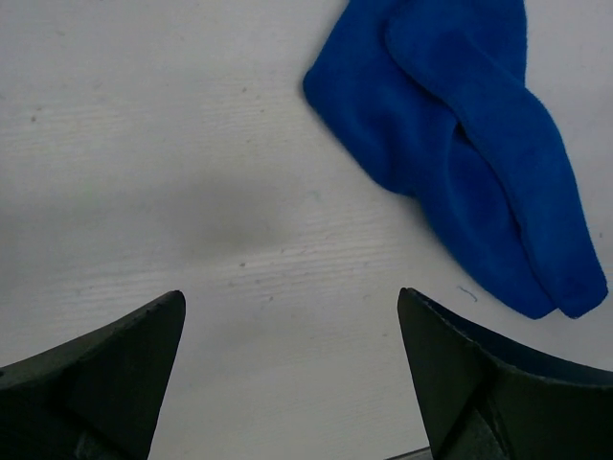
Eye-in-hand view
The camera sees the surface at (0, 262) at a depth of 21.6 centimeters.
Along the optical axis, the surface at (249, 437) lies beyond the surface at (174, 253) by 3.7 centimeters.
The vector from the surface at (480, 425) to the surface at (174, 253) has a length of 20.2 centimeters.
